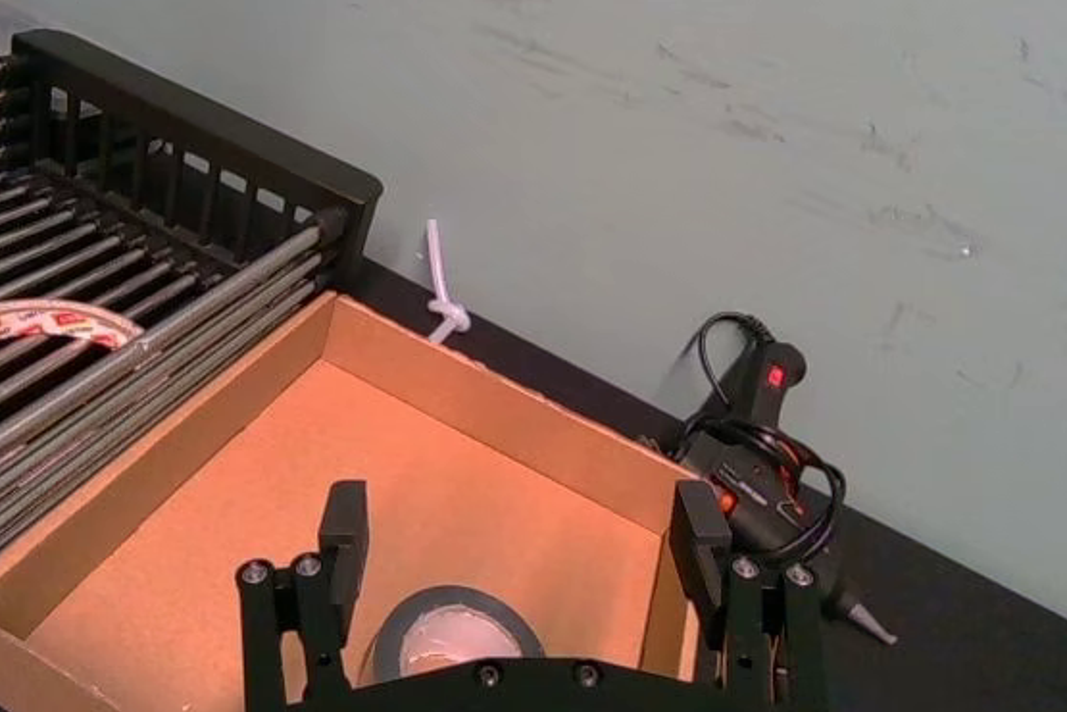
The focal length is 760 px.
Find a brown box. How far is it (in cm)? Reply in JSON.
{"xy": [99, 622], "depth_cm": 24.3}
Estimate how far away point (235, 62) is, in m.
0.48
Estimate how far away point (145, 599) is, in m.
0.25
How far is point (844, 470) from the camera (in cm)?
42.6
